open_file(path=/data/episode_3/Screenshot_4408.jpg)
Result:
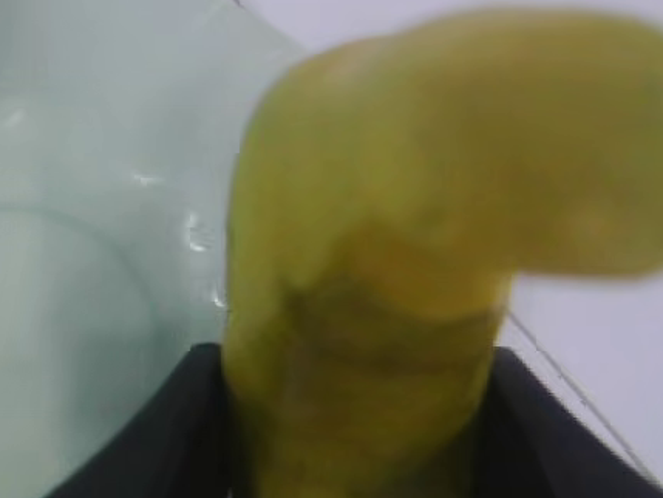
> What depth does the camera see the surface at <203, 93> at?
about 0.238 meters
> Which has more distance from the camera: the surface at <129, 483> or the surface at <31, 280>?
the surface at <31, 280>
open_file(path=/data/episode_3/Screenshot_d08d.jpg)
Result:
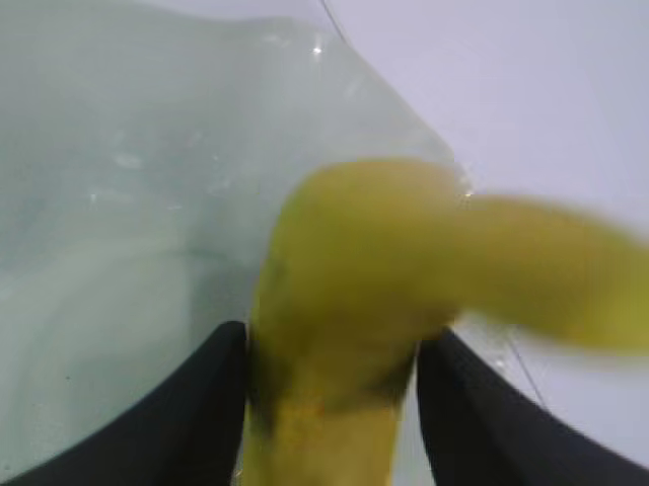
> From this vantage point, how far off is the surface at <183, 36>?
about 0.159 meters
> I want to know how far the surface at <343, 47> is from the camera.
about 0.205 meters
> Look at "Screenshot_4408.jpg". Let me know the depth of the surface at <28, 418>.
about 0.210 meters
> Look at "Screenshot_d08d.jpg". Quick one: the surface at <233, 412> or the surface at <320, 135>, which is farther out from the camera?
the surface at <320, 135>
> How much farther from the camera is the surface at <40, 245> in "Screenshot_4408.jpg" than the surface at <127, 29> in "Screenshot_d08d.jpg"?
0.064 meters
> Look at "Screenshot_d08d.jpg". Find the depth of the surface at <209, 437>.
about 0.088 meters
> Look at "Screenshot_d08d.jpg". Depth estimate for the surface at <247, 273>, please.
about 0.176 meters
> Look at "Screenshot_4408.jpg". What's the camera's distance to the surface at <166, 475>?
about 0.084 meters
